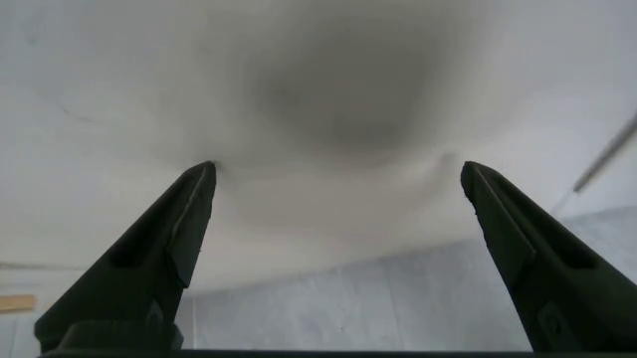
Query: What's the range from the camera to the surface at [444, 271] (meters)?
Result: 0.625 meters from the camera.
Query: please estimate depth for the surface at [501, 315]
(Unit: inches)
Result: It's 22.4 inches away.
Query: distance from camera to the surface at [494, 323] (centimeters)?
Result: The camera is 57.2 centimeters from the surface at [494, 323].
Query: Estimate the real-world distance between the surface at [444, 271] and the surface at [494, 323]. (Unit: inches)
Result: I'd say 4.6 inches.
